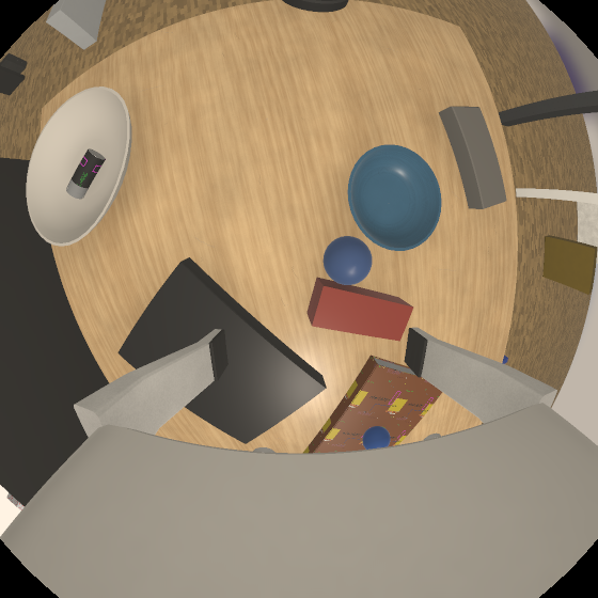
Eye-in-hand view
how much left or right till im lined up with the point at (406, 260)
107 mm to the right.
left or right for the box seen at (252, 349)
Left.
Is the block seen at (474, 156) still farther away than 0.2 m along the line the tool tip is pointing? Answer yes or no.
No.
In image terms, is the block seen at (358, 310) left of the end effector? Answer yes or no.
No.
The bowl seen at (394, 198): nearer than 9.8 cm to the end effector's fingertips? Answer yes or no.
No.
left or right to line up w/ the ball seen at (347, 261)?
Right.
